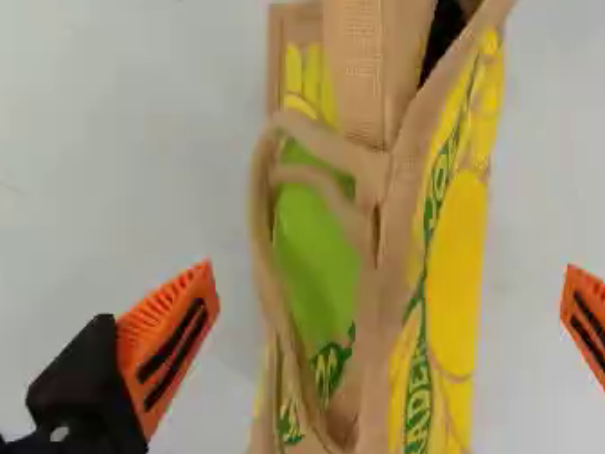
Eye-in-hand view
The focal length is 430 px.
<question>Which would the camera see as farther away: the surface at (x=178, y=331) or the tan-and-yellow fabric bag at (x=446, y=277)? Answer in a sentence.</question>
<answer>Seen from the camera, of the surface at (x=178, y=331) and the tan-and-yellow fabric bag at (x=446, y=277) the further one is the tan-and-yellow fabric bag at (x=446, y=277).</answer>
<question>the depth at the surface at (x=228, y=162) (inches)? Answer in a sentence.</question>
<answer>The surface at (x=228, y=162) lies at roughly 18.8 inches from the camera.</answer>
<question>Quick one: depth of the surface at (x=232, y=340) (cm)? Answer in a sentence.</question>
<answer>Measured from the camera, the surface at (x=232, y=340) is 53.9 centimeters away.</answer>
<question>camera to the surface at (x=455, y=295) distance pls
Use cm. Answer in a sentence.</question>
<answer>From the lens, the surface at (x=455, y=295) is about 32.4 centimeters away.</answer>
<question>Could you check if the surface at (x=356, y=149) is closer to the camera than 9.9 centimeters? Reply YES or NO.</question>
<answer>NO.</answer>
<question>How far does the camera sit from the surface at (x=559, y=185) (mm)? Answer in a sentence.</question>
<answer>In camera coordinates, the surface at (x=559, y=185) has a depth of 430 millimeters.</answer>
